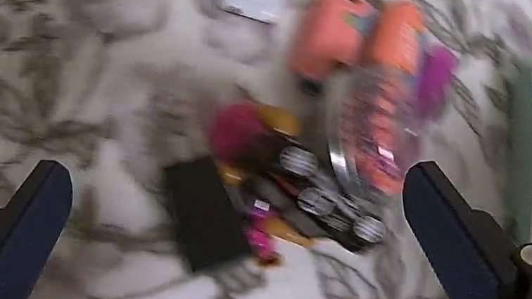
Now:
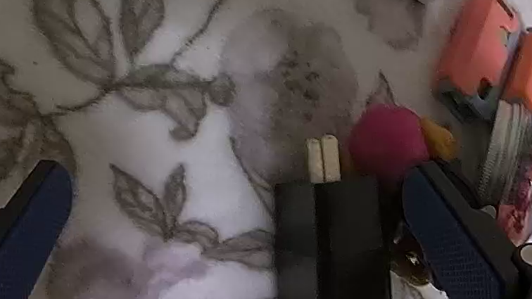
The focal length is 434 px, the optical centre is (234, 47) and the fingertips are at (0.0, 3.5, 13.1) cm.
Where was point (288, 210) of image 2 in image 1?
[178, 204]
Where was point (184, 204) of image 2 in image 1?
[96, 213]
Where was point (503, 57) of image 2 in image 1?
[354, 37]
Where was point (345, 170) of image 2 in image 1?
[214, 164]
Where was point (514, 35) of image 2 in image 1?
[366, 16]
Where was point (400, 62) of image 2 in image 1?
[254, 71]
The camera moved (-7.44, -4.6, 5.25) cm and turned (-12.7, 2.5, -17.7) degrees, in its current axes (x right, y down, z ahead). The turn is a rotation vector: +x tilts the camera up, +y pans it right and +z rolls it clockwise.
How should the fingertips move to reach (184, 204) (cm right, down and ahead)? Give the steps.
In image 1: (96, 213)
Lens distortion: large, but it mostly cancels out here
With the camera's turn undone = (96, 213) rotated by (12.7, -2.5, 17.7) degrees = (54, 63)
Disparity in y = 63 - 204 = -141 px
Pixels from centre = 63 - 47 = 16 px
Depth = (focal length * move down - pixels from centre * move ahead) / disparity = (434 * (-4.6) - 16 * 5.25) / (-141) = (-1996.4 - 84) / (-141) = -2080.4 / (-141) = 14.8 cm
Right of the camera ~ -1.8 cm
Down from the camera ~ 5.6 cm
Offset = (right, down, depth) - fingertips = (-1.8, 5.6, 14.8) - (0.0, 3.5, 13.1) = (-1.8, 2.1, 1.7) cm
Between the fingers? no
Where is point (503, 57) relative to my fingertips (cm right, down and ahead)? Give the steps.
In image 1: (354, 37)
Lens distortion: too large to triangulate
Estimated depth ~ 19.8 cm
Right of the camera ~ 14.2 cm
Down from the camera ~ 0.5 cm
Offset = (right, down, depth) - fingertips = (14.2, 0.5, 19.8) - (0.0, 3.5, 13.1) = (14.2, -3.0, 6.7) cm
Between the fingers? no
